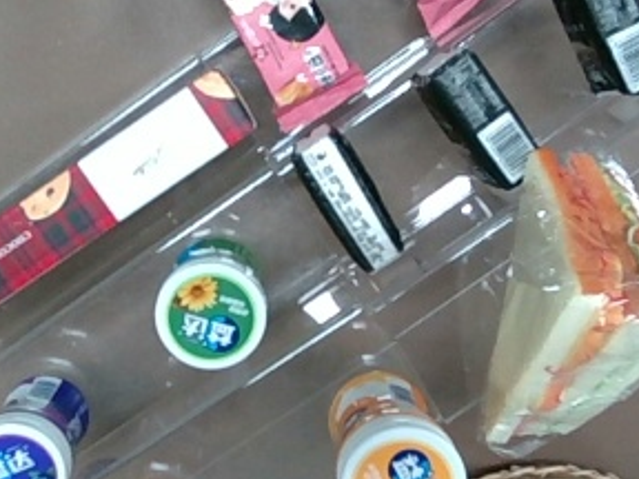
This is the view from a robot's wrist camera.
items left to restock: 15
**What depth does the camera see the surface at [85, 205] at in cm?**
The depth of the surface at [85, 205] is 46.0 centimeters.

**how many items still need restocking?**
15 items still need restocking.

**What distance separates the sandwich at [584, 304] from the camera in cm?**
The z-distance from the camera to the sandwich at [584, 304] is 34.5 centimeters.

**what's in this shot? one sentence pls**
Packaged snacks, a wrapped sandwich and small round tubs with white lids, set out on and around clear plastic dividers on a brown surface.

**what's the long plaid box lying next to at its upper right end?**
a pink snack packet

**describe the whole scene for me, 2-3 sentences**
Clear plastic dividers run diagonally over a brown surface, with small packaged goods among them. There's a red plaid box, pink and black packets, and white-lidded tubs with green, blue and orange labels. A sandwich in clear wrap is on the right, and the edge of a woven basket shows at the bottom.

**What's the depth of the surface at [540, 282] in this frame in cm?**
The distance between the camera and the surface at [540, 282] comes out to 38.1 centimeters.

